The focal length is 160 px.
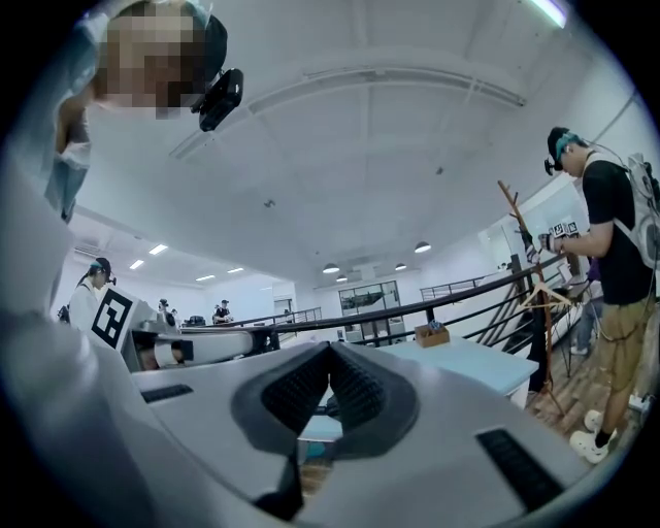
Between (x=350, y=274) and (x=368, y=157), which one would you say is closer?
(x=368, y=157)

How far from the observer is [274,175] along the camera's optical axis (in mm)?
2702

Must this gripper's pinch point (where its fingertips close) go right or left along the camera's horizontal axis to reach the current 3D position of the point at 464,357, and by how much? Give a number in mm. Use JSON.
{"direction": "right", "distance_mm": 675}

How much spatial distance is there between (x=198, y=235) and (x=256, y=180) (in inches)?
58.69

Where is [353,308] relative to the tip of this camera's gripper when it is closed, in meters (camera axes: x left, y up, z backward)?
(-0.972, -2.026, -6.895)

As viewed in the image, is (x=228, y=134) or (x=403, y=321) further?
(x=403, y=321)

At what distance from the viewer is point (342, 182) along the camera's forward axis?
3.210 meters

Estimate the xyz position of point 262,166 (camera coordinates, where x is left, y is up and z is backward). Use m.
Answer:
(1.265, 1.767, -2.418)

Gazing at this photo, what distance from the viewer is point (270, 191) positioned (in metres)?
3.060

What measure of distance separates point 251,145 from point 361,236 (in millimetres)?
4484

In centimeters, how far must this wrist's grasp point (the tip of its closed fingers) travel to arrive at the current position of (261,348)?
94.3

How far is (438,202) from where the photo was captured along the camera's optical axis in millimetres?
4141

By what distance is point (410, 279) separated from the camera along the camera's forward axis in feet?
23.173

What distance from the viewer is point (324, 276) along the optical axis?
7.412 m

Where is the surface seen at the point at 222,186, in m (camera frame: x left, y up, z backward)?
(2.137, 1.512, -2.473)

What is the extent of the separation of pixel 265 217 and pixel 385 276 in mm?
5787

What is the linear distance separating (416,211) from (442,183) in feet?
4.308

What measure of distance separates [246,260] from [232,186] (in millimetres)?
1633

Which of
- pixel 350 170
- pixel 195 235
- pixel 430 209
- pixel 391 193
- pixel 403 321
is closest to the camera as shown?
pixel 195 235

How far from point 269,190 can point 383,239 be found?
462.1cm

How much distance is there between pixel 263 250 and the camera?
3.827 m

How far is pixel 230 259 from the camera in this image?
2872 mm

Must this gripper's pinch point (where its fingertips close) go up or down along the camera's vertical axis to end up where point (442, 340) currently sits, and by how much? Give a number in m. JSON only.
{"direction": "down", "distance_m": 0.448}

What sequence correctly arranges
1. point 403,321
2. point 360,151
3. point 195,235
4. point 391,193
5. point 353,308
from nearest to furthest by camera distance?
1. point 195,235
2. point 360,151
3. point 391,193
4. point 353,308
5. point 403,321

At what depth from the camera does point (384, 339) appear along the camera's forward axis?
1228 millimetres

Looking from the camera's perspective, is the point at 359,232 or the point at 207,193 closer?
the point at 207,193

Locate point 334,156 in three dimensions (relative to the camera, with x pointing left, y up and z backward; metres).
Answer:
(-0.043, 1.989, -2.541)
